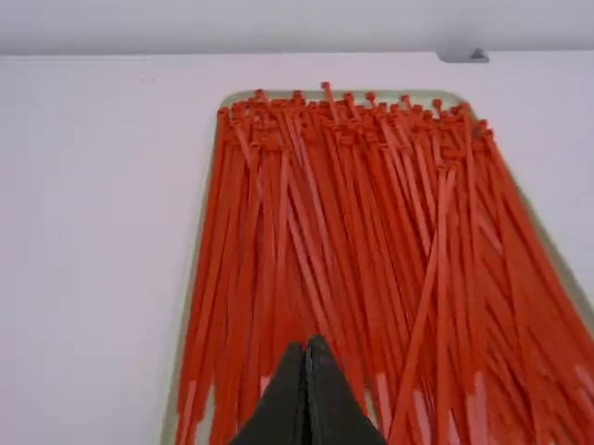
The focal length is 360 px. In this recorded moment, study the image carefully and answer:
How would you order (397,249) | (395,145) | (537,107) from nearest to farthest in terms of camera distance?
(397,249)
(395,145)
(537,107)

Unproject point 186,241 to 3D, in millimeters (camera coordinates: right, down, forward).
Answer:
(-87, 11, 266)

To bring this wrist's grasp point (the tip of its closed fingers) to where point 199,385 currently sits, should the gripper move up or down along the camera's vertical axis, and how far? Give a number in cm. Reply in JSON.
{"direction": "down", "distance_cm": 5.5}

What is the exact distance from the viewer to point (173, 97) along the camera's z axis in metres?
0.391

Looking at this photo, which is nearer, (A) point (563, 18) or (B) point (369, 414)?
(B) point (369, 414)

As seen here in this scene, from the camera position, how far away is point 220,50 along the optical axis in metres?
0.484

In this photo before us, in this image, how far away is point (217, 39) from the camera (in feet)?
1.555

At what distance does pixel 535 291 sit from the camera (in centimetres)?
24.2

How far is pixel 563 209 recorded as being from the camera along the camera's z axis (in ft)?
0.990

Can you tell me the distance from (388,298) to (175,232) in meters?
0.161

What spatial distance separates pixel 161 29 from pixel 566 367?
53.7 centimetres

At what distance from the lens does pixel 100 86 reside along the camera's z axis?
40.3cm

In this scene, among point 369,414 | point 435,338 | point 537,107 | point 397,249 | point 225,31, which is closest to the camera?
point 369,414

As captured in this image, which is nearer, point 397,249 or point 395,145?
point 397,249

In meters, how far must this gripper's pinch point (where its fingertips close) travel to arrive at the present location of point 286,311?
0.136

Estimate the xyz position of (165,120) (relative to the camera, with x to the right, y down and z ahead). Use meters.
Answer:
(-0.140, -0.106, 0.363)

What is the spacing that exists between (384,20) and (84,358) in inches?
19.44

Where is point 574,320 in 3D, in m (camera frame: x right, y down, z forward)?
(0.172, 0.060, 0.230)

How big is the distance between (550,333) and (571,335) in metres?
0.015

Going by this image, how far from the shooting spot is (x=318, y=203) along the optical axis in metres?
0.283

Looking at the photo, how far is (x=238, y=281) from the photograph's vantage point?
0.243 m

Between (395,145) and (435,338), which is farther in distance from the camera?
(395,145)

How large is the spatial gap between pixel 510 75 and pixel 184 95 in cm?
39.6

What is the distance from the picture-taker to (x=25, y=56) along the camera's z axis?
0.447 meters

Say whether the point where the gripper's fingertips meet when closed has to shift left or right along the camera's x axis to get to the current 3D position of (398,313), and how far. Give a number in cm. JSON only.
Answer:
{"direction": "right", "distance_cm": 5.7}

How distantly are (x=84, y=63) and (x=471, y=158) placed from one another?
45.3cm

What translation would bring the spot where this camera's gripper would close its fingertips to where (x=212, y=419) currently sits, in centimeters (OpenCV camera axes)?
(-5.0, 6.9, 9.7)
